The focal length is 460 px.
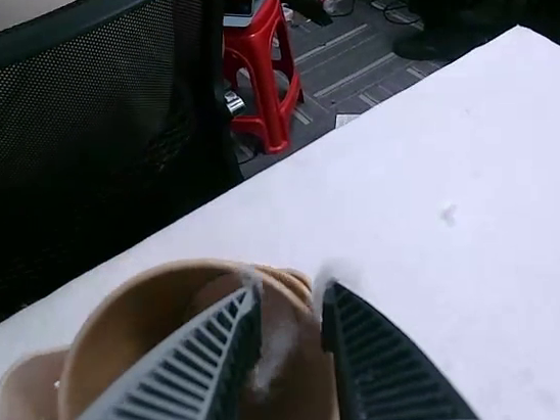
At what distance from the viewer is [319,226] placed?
38.1 cm

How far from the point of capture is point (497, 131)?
42.2cm

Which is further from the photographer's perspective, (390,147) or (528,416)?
(390,147)

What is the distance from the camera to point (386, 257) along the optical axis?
36.2cm

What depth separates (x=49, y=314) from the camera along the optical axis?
1.212ft

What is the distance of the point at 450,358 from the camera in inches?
12.65

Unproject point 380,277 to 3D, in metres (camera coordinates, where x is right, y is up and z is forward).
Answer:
(0.076, -0.051, 0.355)

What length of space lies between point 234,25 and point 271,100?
18.1 centimetres

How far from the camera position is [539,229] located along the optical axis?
367 mm

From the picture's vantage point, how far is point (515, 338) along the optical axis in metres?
0.325

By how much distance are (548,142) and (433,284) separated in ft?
0.588

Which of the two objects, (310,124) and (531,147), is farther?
(310,124)

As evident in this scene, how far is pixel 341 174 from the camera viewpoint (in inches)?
15.95

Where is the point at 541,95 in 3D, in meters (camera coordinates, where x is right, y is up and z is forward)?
(0.249, 0.109, 0.445)

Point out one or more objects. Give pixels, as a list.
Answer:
- paper cup [145, 311]

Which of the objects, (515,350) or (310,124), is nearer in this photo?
(515,350)

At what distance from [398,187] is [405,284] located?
87 mm

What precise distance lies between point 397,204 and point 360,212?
0.102ft
